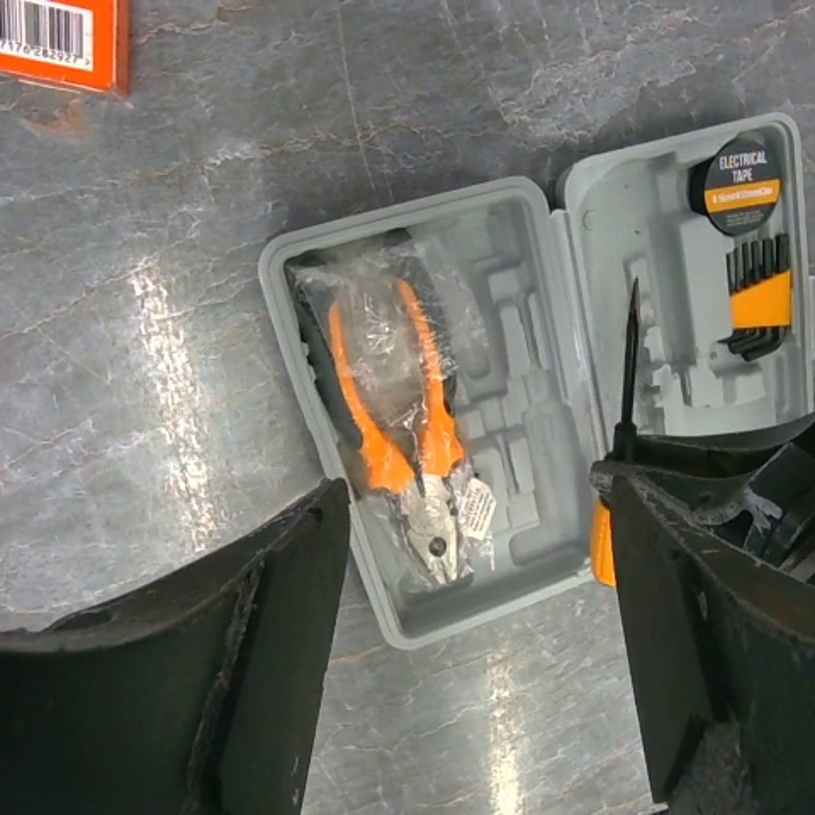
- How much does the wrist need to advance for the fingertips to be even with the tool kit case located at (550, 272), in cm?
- The tool kit case located at (550, 272): 14.8 centimeters.
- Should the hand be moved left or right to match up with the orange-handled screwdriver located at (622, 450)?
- Easy: right.
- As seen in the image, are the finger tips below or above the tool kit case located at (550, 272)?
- In the image, the finger tips are below the tool kit case located at (550, 272).
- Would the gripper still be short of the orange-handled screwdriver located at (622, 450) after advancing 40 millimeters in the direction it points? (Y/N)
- Y.
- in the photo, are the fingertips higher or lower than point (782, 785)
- The fingertips are higher in the photo.
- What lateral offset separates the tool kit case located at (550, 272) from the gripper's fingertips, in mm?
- My estimate is 30 millimeters to the right.
